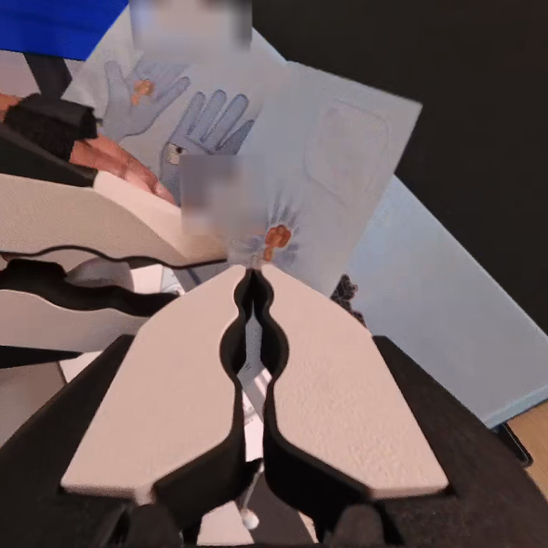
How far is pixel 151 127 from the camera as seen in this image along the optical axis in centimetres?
20.0

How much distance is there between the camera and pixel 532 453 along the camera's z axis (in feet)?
0.51

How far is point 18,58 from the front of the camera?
510 mm

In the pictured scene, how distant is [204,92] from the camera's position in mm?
202

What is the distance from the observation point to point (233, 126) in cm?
19.8

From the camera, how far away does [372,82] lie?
183mm

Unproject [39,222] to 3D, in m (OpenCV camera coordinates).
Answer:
(-0.077, -0.016, 0.128)

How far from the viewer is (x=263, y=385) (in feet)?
0.61

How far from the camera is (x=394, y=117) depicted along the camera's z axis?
0.14m

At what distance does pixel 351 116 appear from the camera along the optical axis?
0.532 ft
